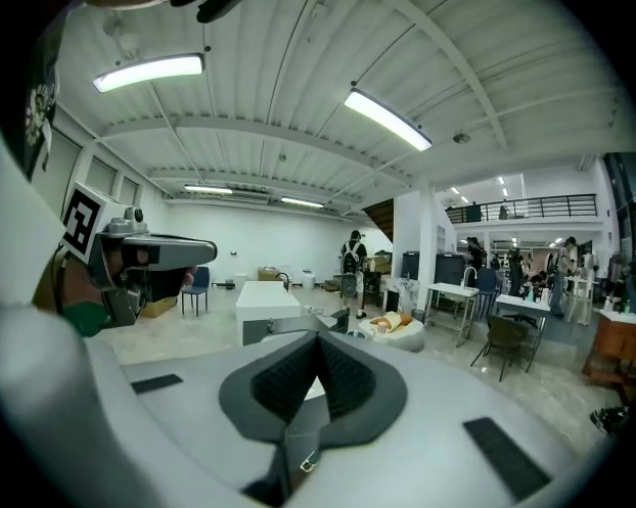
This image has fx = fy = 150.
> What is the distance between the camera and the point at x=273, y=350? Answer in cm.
8.2 cm.
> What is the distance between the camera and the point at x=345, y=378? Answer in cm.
7.7 cm.
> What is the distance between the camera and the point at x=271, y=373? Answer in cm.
6.5 cm.
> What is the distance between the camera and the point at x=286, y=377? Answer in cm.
7.4 cm.
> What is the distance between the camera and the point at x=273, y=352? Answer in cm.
8.1 cm.
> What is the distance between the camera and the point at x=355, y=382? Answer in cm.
7.0 cm.
